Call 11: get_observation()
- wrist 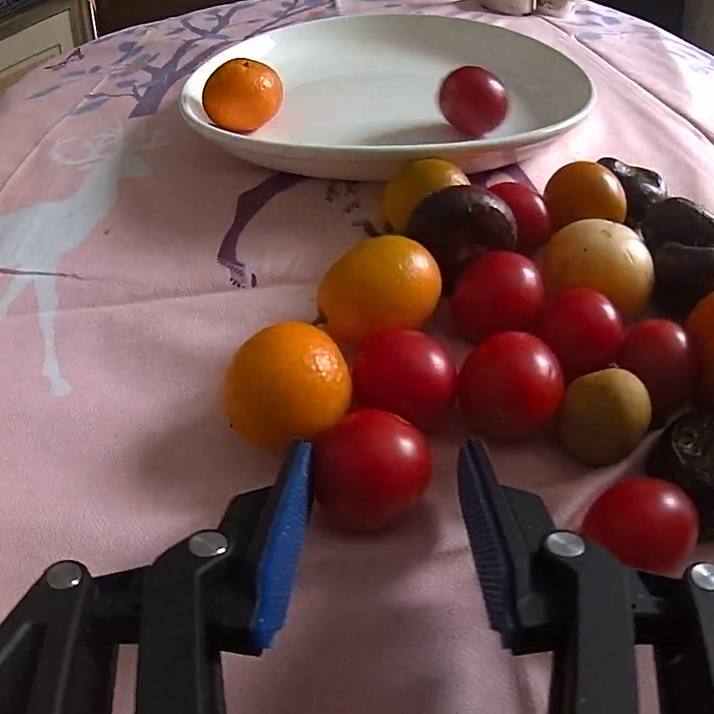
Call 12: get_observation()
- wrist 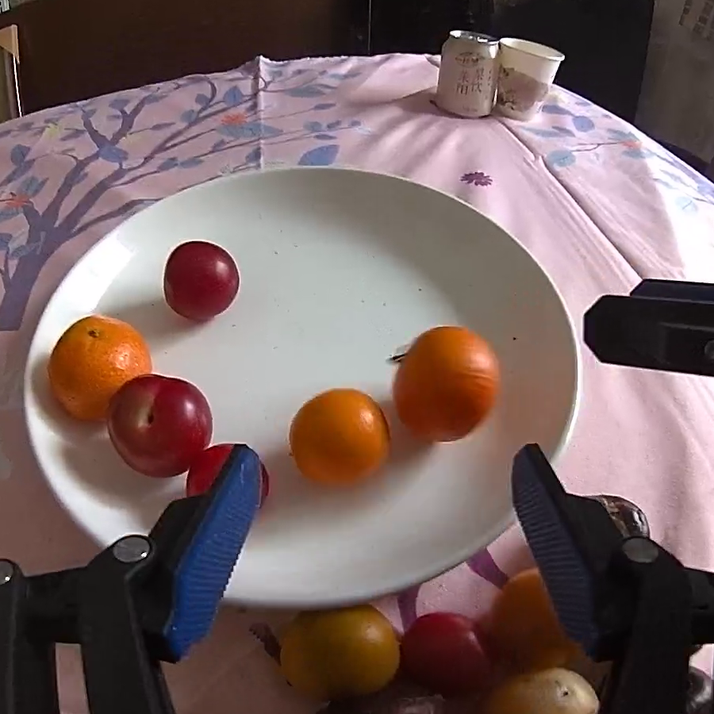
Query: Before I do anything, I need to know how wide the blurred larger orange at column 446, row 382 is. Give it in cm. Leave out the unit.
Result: 4.2
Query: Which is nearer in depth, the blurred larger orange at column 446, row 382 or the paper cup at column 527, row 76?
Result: blurred larger orange
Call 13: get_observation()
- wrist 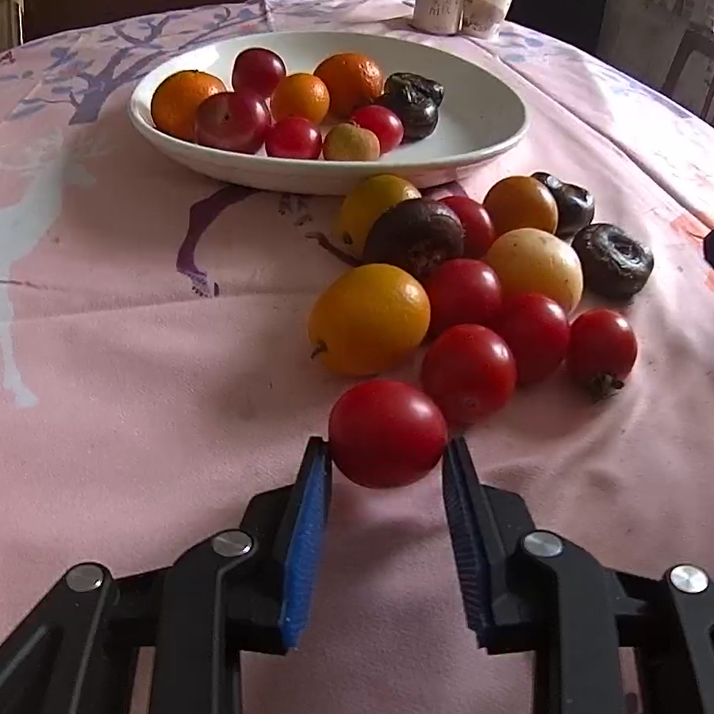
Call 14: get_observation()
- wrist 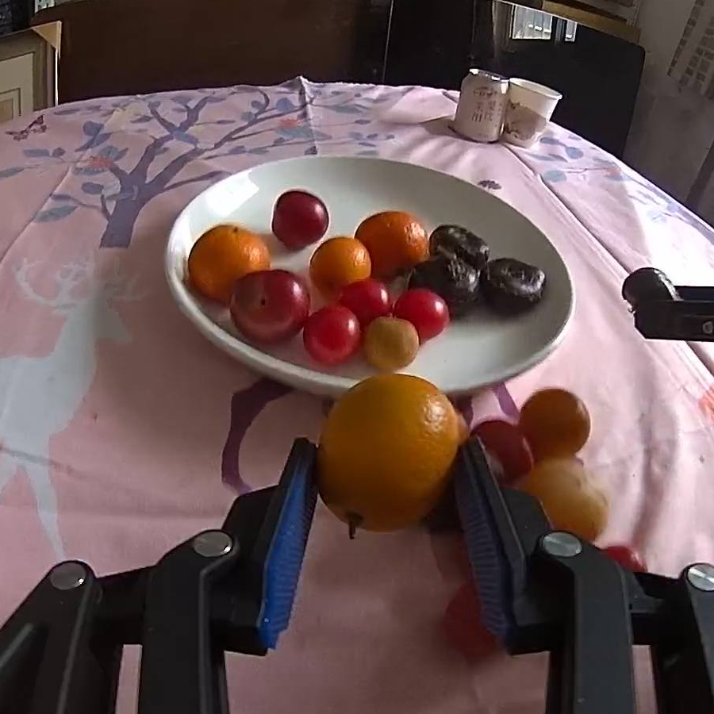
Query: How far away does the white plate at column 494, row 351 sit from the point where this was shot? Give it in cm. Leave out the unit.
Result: 27.9
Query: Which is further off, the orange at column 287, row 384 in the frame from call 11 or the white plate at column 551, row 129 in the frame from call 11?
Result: white plate
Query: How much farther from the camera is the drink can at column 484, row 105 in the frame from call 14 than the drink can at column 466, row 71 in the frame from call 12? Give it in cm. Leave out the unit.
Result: 11.6
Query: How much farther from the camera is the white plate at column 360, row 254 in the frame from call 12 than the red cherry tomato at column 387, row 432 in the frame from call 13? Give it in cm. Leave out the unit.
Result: 17.5
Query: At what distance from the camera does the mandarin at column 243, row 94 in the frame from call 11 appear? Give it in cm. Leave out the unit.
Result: 24.3
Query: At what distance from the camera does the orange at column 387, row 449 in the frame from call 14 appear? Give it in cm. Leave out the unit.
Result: 11.9
